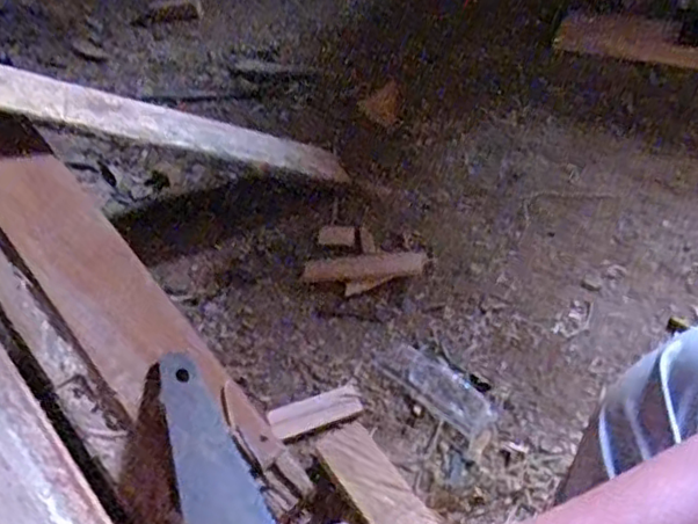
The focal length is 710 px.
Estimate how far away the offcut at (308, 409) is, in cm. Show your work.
Endpoints: (271, 428), (360, 398)
Actual size ~ 9.4 cm
Apparent size = sqrt((360 - 271)**2 + (428 - 398)**2) = 94 px
Distance from the camera = focal length * actual size / apparent size = 710 * 9.4 / 94 = 71.0 cm
